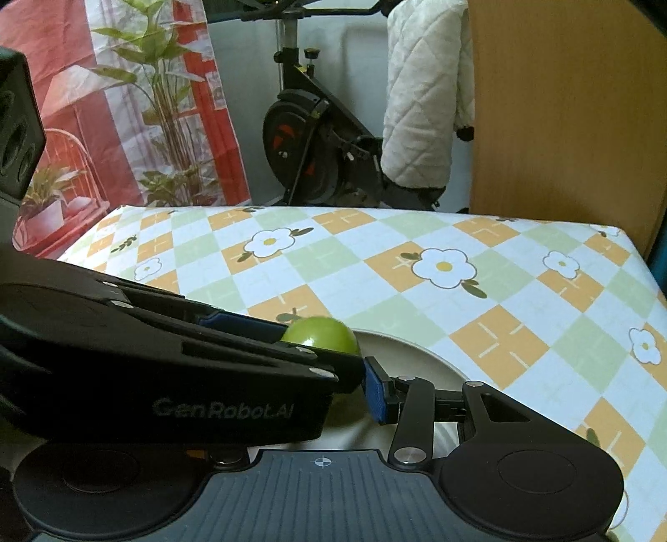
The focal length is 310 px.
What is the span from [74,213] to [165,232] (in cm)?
65.3

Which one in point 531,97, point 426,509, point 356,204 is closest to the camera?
point 426,509

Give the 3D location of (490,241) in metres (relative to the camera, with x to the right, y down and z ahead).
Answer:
(0.164, -0.049, 0.269)

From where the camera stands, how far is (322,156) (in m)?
1.077

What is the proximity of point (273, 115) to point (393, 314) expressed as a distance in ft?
3.895

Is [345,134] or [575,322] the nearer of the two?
[575,322]

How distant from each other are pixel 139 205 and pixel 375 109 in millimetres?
969

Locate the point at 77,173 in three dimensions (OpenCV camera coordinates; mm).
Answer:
(-734, -357, 670)

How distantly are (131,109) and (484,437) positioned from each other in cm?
106.7

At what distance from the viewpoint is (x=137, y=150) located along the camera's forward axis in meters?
0.780

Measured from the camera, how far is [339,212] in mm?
355

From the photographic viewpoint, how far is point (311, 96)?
943 mm

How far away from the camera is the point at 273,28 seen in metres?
1.082

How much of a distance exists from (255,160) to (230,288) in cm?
133.2

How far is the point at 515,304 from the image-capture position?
0.208 meters

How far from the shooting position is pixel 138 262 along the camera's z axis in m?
0.349

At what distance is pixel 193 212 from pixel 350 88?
1.046 meters

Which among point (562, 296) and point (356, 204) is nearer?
point (562, 296)

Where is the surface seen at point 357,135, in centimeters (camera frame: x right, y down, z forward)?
(11.4, -50.1, 90.4)

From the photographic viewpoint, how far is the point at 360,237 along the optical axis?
12.05 inches

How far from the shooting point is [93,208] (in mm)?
759

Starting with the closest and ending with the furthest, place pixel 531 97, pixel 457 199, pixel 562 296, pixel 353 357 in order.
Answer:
pixel 353 357
pixel 562 296
pixel 531 97
pixel 457 199

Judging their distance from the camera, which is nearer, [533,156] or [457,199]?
[533,156]
